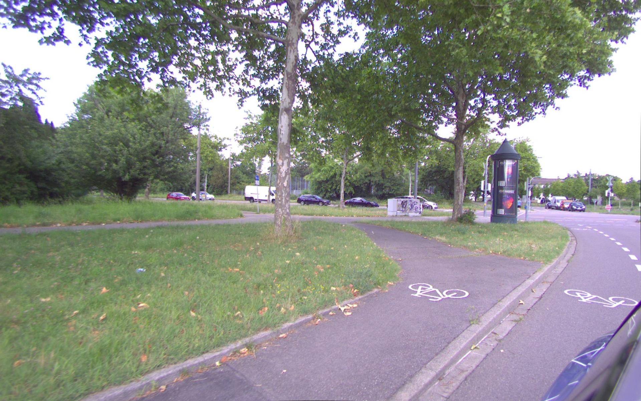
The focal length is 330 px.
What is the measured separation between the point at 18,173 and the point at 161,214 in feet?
28.8

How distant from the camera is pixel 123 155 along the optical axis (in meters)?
19.4

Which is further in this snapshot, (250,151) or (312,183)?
(312,183)

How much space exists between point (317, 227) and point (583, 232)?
1314 cm

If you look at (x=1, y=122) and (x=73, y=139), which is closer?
(x=1, y=122)

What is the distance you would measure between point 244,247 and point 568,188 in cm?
8379

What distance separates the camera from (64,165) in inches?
813

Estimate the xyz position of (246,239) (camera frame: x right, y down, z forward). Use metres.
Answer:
(-1.73, 1.02, 8.25)

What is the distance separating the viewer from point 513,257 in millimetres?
7827

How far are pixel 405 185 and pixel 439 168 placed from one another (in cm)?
670

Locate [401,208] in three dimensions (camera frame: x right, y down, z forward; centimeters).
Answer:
(702, 92, 2731)

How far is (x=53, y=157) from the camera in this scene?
1847 centimetres

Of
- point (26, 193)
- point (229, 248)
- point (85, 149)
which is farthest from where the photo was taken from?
point (85, 149)

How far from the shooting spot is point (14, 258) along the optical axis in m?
5.95

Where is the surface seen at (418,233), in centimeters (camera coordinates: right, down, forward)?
(381, 132, 1230)

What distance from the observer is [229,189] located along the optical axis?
7893 cm

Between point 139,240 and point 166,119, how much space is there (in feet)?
52.8

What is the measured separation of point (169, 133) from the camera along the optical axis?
71.9ft

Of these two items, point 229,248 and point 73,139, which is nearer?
point 229,248

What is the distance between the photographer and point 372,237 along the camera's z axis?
10657 mm

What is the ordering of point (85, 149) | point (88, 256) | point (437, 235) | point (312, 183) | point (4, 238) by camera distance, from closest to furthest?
point (88, 256) → point (4, 238) → point (437, 235) → point (85, 149) → point (312, 183)

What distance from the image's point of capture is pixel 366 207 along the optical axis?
35.1 m

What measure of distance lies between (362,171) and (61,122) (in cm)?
4459
